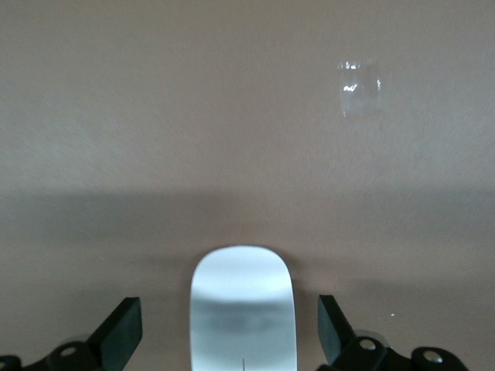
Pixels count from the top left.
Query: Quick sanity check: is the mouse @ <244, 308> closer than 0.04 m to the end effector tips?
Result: Yes.
